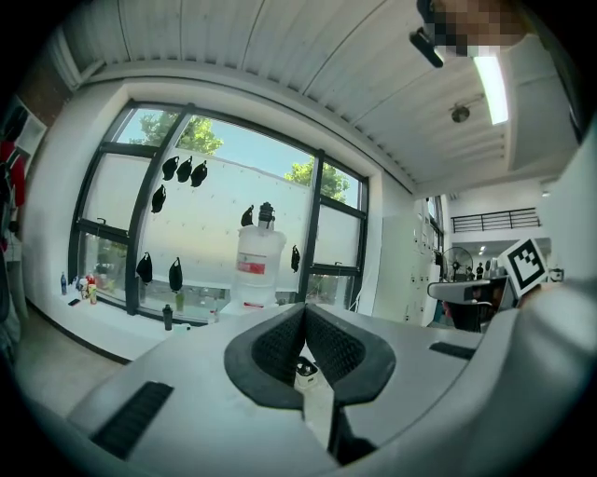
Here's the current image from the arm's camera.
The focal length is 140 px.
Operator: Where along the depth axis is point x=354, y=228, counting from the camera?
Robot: Around 1927 mm.
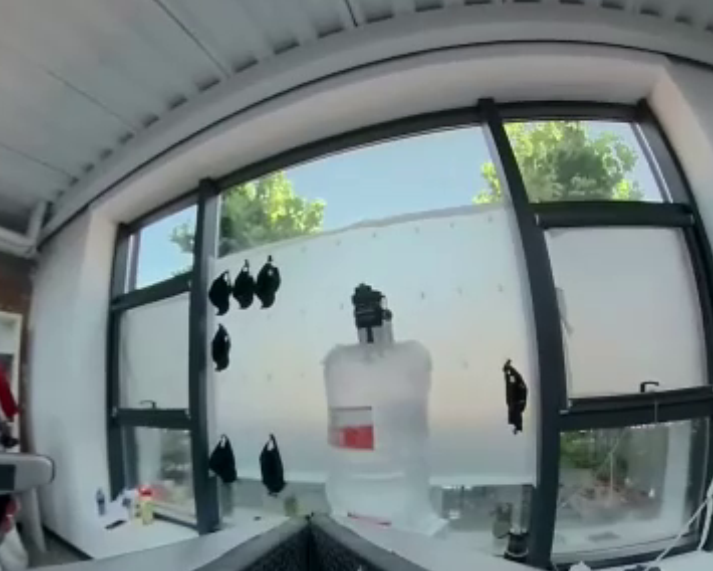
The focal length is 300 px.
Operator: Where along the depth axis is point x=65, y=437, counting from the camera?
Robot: Around 1330 mm.
